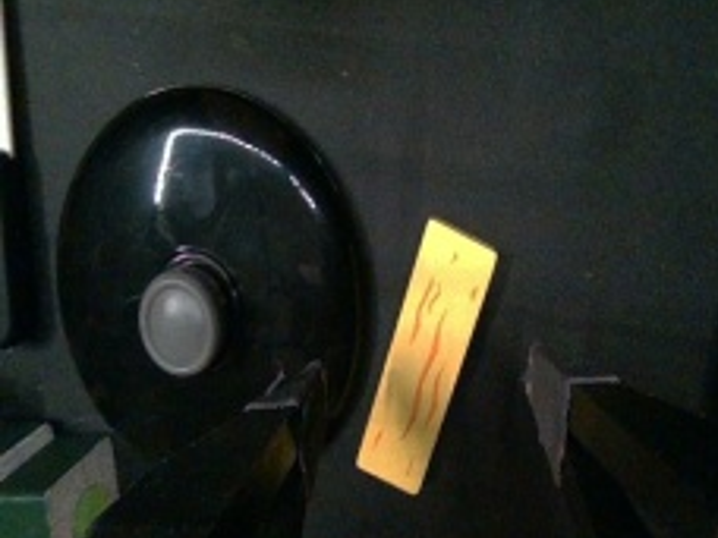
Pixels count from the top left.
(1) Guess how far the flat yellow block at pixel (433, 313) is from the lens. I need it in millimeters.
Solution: 175 mm from the camera.
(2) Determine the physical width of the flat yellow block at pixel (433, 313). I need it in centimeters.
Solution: Roughly 2.5 cm.
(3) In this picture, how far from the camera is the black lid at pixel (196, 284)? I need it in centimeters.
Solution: Roughly 15.5 cm.
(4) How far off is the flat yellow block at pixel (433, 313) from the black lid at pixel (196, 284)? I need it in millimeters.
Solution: About 78 mm apart.
